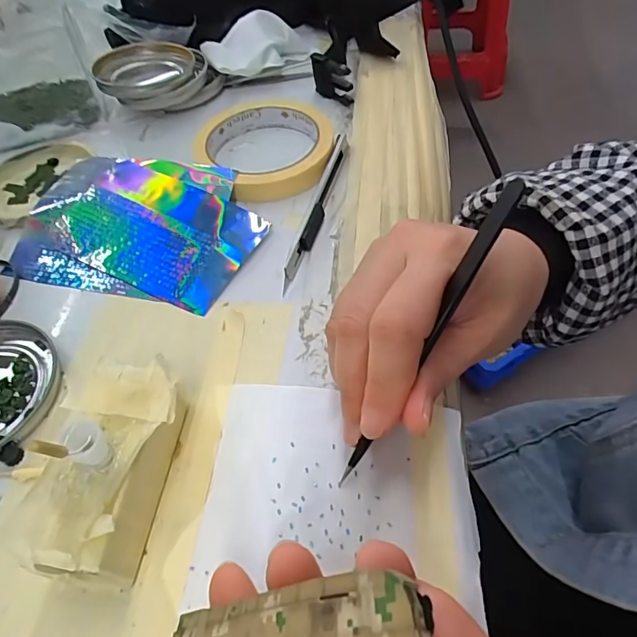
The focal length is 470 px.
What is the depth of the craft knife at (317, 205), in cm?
29.6
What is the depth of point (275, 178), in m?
0.323
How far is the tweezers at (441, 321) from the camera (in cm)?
17.4
